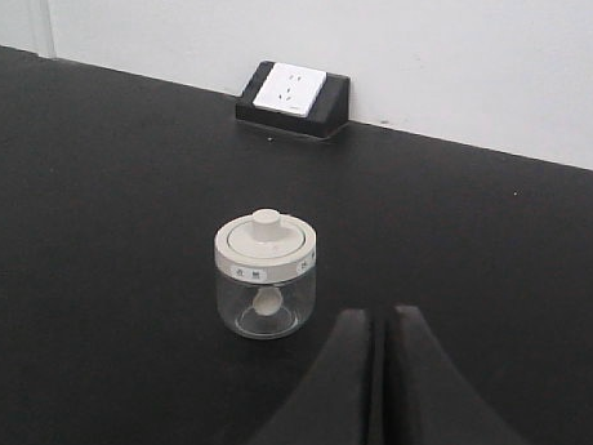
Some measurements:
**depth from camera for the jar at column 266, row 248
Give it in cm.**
Estimated at 48.6 cm.

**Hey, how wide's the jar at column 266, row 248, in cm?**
It measures about 7.4 cm.

